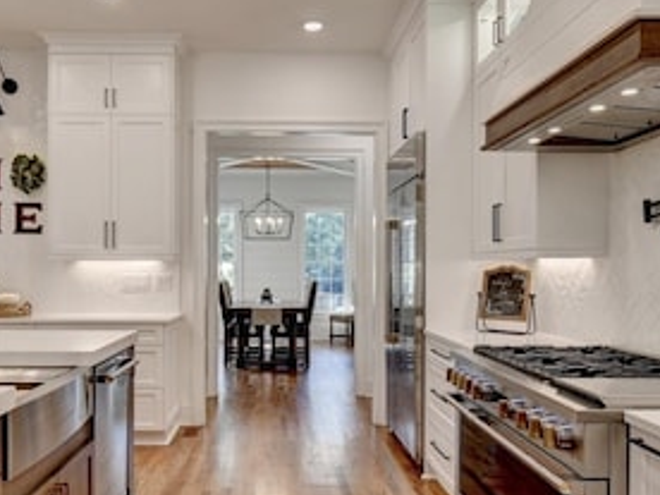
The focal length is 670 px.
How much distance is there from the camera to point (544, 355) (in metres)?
2.69

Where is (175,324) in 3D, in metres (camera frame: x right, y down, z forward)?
(-1.19, 0.59, 4.97)

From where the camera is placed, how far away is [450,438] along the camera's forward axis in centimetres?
363

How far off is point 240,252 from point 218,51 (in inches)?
240

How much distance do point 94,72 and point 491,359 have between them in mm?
3695

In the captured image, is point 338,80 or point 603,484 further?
point 338,80

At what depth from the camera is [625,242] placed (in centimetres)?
298

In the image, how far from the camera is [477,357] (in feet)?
9.38

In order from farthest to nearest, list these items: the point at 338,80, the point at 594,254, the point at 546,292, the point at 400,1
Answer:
the point at 338,80
the point at 400,1
the point at 546,292
the point at 594,254

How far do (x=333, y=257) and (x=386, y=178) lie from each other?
6.20 meters

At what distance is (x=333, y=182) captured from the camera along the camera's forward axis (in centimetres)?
1137

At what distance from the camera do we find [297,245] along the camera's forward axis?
37.0 ft

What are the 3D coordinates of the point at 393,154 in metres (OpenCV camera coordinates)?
(0.43, -0.67, 4.93)

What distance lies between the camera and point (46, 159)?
5.15 m

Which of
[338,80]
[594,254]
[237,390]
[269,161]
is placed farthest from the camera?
[269,161]

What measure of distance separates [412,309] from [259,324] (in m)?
3.71

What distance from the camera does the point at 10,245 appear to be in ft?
17.0

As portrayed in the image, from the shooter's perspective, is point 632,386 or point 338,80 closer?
point 632,386

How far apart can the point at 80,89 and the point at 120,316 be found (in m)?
1.73

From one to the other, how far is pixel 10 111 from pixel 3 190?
2.10 feet

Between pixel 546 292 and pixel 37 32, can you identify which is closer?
pixel 546 292

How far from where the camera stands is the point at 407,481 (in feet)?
13.0

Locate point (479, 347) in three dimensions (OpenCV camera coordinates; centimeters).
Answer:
(61, 43, 289)
